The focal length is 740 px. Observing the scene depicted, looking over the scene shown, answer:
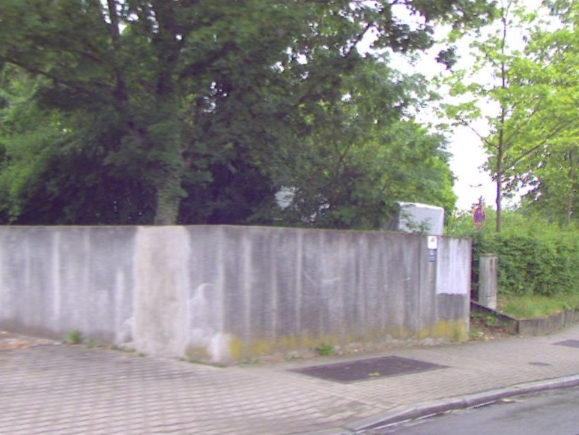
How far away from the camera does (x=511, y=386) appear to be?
9165mm

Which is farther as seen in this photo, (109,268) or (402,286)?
(402,286)

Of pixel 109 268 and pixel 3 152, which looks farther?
pixel 3 152

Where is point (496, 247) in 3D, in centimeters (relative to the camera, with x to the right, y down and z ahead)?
(444, 66, 1690)

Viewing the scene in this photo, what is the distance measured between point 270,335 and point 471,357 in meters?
3.16

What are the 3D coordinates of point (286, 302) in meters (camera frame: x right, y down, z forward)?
(-0.06, 1.12, 10.22)

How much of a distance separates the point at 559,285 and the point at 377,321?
34.5 ft

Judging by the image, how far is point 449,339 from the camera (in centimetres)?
1318

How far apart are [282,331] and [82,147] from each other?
27.8 feet

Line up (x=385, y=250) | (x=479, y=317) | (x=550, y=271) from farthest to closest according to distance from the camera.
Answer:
(x=550, y=271) > (x=479, y=317) > (x=385, y=250)

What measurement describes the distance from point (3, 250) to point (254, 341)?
385 centimetres

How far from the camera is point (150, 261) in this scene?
965 cm

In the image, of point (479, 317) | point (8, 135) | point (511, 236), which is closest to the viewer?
point (479, 317)

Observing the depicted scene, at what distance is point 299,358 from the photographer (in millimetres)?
9953

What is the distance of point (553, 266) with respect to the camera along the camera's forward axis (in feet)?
65.1

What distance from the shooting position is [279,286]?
10111 millimetres

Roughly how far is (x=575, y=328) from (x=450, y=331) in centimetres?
490

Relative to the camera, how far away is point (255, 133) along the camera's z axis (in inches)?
538

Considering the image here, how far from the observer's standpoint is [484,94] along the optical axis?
67.0 feet

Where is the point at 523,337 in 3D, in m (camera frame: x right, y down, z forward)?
(4.25, 2.13, 14.29)

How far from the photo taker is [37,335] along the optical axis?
1004cm

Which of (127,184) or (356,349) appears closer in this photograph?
(356,349)

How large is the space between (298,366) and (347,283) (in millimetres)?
2027
